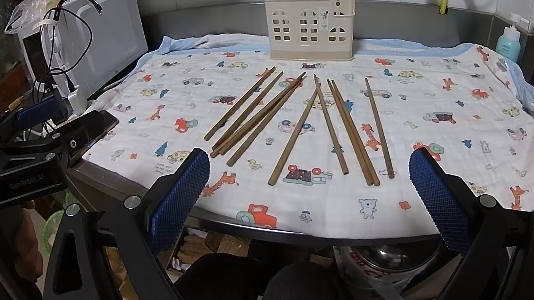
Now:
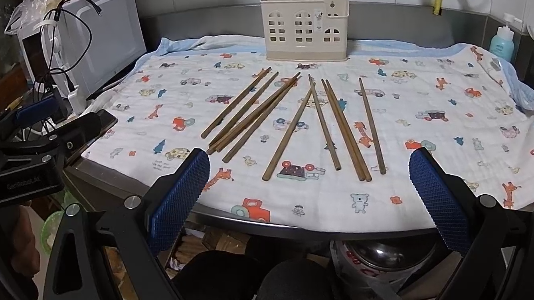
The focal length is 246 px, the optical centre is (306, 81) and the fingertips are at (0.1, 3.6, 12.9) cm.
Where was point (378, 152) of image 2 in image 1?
[386, 156]
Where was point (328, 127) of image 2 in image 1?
[335, 130]
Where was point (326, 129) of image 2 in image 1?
[333, 131]
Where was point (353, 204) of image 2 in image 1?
[362, 210]
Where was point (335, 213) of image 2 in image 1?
[343, 219]
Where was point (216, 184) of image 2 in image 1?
[220, 188]
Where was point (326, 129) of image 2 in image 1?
[333, 132]
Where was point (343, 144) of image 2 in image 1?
[350, 147]
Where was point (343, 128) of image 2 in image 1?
[350, 130]
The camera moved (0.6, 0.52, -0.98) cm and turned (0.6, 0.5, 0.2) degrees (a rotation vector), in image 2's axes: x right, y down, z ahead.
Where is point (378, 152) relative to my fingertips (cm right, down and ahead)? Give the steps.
In image 1: (386, 156)
Lens distortion: small
Corrected for the turn = (386, 156) rotated by (-0.6, -0.5, -0.2) degrees = (384, 158)
Parallax in x = 384 - 378 = 6 px, too small to triangulate
Estimated depth ≈ 31.2 cm
Right of the camera ≈ 9.6 cm
Down from the camera ≈ 9.6 cm
From the fingertips = (right, down, depth) - fingertips = (9.6, 9.6, 31.2) - (0.1, 3.6, 12.9) = (9.5, 6.0, 18.3) cm
If I closed now, would that point be between the fingertips? no
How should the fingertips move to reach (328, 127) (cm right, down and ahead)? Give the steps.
In image 1: (335, 130)
Lens distortion: small
Corrected for the turn = (335, 130) rotated by (-0.6, -0.5, -0.2) degrees = (333, 133)
Parallax in y = 133 - 127 = 6 px, too small to triangulate
Estimated depth ≈ 36.5 cm
Right of the camera ≈ 3.3 cm
Down from the camera ≈ 7.0 cm
From the fingertips = (right, down, depth) - fingertips = (3.3, 7.0, 36.5) - (0.1, 3.6, 12.9) = (3.2, 3.4, 23.6) cm
If I closed now, would that point be between the fingertips? no
